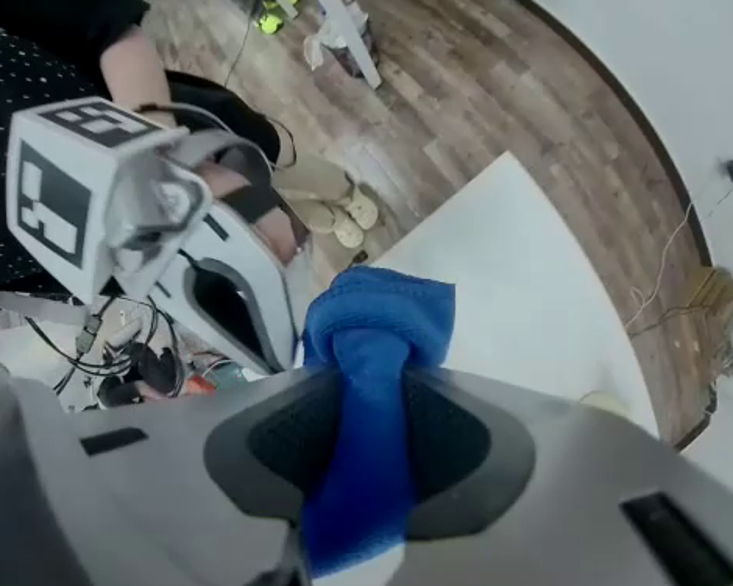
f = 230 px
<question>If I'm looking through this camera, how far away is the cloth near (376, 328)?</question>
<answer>10 cm</answer>
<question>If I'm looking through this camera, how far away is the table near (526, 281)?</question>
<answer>28 cm</answer>
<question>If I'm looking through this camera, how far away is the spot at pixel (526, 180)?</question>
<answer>24 cm</answer>
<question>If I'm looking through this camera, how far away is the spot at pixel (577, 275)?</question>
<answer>25 cm</answer>
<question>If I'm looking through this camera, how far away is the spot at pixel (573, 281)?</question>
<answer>26 cm</answer>
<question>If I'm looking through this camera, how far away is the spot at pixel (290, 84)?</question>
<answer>103 cm</answer>
